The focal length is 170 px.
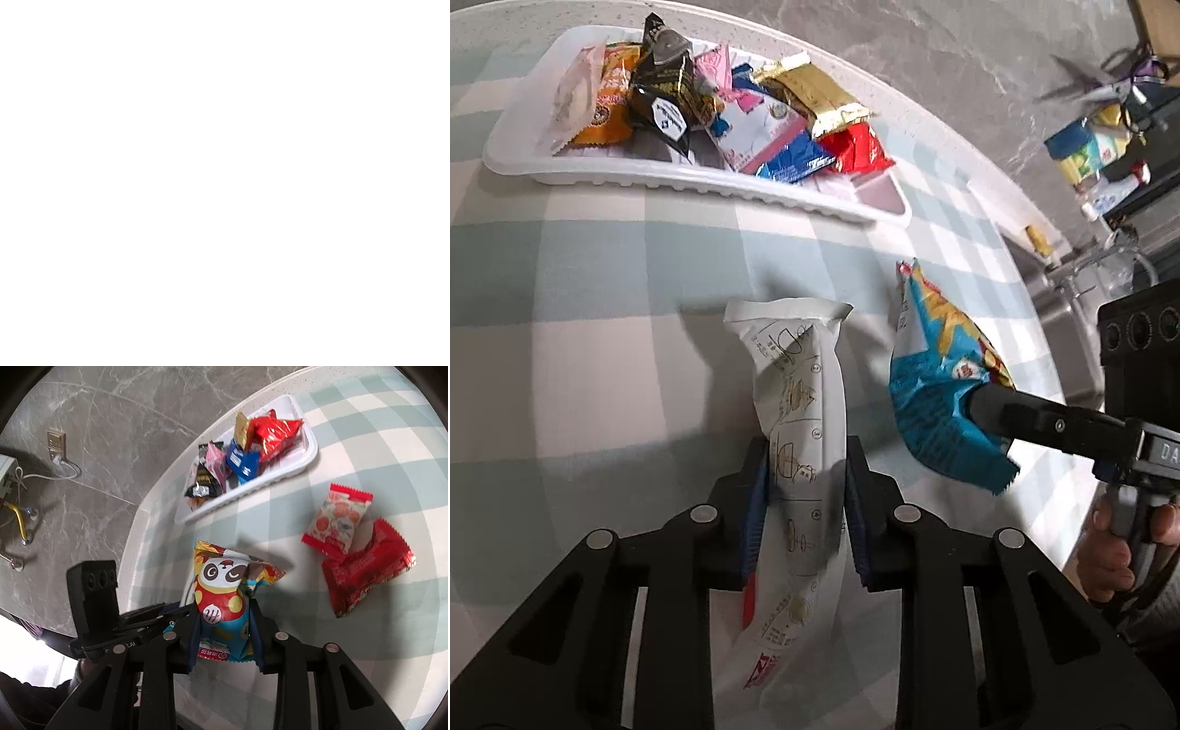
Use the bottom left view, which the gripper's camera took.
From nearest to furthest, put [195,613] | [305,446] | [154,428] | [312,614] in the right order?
[195,613]
[312,614]
[305,446]
[154,428]

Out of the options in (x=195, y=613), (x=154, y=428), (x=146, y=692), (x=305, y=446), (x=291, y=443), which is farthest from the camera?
(x=154, y=428)

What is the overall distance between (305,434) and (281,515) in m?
0.101

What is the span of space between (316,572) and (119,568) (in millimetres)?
663

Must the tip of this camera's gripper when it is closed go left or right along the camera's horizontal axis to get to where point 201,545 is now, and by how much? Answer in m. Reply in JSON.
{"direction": "left", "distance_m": 0.020}

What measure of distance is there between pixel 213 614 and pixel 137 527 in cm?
65.6

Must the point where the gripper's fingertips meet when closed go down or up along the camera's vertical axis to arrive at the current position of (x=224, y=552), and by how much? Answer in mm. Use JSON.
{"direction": "up", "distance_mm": 42}

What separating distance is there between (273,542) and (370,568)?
0.334 feet

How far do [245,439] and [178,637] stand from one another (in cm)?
21.2

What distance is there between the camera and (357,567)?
88 millimetres

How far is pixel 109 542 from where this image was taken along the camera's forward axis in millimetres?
560

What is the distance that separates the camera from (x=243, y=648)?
0.101 m

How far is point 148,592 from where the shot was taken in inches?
16.03

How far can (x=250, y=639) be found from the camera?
0.101 m

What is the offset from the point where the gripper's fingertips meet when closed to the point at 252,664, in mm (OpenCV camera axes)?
(26, 65, 14)

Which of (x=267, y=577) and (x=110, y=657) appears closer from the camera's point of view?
(x=110, y=657)

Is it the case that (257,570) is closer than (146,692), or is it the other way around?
(146,692)

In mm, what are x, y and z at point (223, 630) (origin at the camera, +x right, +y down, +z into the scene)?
(-1, 43, 97)

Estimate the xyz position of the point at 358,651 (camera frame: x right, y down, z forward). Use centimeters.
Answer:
(9.4, 6.5, 8.0)

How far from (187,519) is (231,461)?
0.391 feet

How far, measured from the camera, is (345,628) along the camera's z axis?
95mm

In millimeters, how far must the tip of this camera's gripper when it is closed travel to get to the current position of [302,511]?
114

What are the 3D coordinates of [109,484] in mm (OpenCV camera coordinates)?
(-433, -284, 494)

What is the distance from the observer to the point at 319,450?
0.479ft

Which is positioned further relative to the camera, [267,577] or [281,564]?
[281,564]

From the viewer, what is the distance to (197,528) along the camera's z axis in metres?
0.297

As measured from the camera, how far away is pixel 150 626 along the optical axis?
145mm
